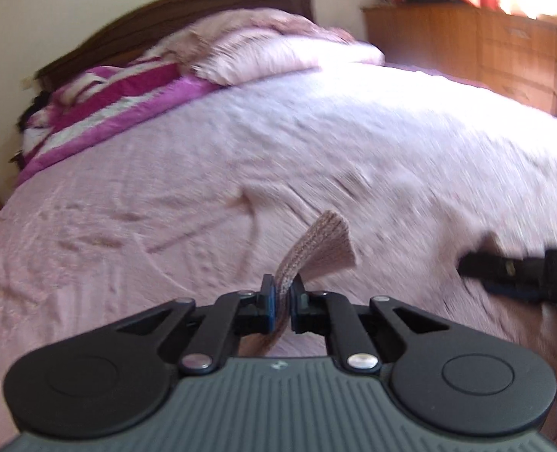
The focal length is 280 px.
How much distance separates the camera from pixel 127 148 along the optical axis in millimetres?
708

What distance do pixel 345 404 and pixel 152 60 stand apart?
1866 millimetres

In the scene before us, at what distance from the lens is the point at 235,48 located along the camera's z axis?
101.0cm

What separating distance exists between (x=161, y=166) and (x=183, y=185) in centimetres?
14.3

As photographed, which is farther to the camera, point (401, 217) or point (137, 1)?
point (137, 1)

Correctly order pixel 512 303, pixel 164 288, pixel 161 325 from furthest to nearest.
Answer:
pixel 164 288 → pixel 512 303 → pixel 161 325

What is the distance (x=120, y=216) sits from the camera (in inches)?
15.14

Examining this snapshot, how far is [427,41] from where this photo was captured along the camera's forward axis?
1.382 meters

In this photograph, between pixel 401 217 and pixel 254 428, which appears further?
pixel 401 217

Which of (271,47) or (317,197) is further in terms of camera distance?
(271,47)

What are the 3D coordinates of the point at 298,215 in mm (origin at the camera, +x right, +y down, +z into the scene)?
(21, -11, 290)

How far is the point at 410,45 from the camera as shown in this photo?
5.075 feet

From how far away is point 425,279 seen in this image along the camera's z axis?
0.196 m

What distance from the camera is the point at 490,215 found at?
24.5cm

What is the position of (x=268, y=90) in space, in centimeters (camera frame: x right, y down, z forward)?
(-3.4, -46.7, 89.9)

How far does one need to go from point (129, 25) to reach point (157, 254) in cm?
191.2

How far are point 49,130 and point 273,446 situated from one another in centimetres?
197.8

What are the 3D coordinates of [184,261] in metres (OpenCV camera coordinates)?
(-0.095, 0.036, 0.273)

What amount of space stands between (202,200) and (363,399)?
34.6 centimetres

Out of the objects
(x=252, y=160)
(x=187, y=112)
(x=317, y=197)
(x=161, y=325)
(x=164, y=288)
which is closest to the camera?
(x=161, y=325)

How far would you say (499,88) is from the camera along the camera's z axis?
1.043 metres

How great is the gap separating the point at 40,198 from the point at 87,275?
0.593 m

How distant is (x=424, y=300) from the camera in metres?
0.188
